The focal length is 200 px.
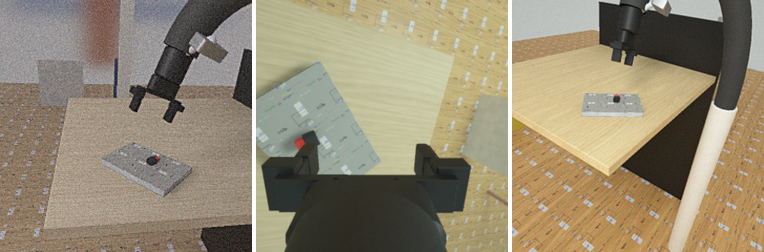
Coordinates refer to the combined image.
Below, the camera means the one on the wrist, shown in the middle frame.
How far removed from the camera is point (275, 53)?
247 millimetres

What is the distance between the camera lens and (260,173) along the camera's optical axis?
279 mm

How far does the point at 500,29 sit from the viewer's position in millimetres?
1672

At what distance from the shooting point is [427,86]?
1.193 ft

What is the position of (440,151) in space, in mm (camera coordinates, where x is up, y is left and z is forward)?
(-219, -509, 1777)

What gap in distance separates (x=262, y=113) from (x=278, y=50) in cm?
8.5

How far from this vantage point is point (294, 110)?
0.854 ft

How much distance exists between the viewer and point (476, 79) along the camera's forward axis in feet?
5.647

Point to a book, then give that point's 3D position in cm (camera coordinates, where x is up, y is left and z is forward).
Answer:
(305, 115), at (1.5, 10.7, 26.8)

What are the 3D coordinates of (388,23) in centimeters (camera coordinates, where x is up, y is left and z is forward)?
(65.0, -3.5, 125.7)

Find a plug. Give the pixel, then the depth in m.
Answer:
(307,138), 0.263 m

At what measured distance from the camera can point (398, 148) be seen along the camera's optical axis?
37.5 centimetres

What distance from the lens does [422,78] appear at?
35.4 centimetres
